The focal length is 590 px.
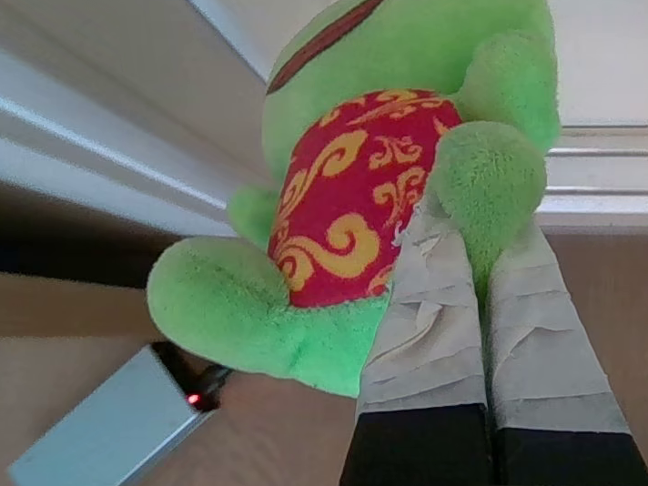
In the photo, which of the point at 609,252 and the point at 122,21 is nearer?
the point at 122,21

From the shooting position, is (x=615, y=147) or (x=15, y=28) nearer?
(x=15, y=28)

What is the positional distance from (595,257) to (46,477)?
0.645 metres

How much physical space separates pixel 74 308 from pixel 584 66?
1.708 feet

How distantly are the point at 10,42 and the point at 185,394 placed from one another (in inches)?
17.96

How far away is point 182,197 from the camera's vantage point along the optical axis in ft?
1.645

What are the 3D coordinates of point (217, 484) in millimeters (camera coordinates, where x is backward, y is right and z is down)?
(-690, -116, 271)

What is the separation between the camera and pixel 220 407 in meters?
0.703

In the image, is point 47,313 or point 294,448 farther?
point 294,448

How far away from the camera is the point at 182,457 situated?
708 mm

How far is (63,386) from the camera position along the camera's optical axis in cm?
77.1

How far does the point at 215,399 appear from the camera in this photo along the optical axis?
27.65 inches

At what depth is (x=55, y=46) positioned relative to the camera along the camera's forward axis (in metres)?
0.311

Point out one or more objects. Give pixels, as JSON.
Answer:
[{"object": "green plush toy", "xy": [411, 80]}]

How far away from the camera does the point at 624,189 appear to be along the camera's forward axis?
21.54 inches

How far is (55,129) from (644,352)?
0.563 meters

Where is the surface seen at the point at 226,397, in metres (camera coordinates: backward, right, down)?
(-0.702, -0.108, 0.177)

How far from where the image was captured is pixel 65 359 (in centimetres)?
77.5
